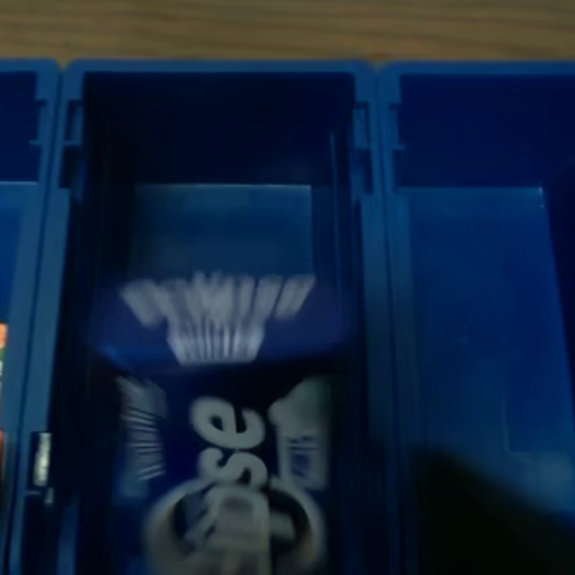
1. depth from camera for the blurred blue candy bar seen at 221,456
Report lengths in centimetres.
about 18.4 centimeters
2. vertical gripper-frame offset to the blurred blue candy bar seen at 221,456 (centimetres)?
6.6 centimeters down
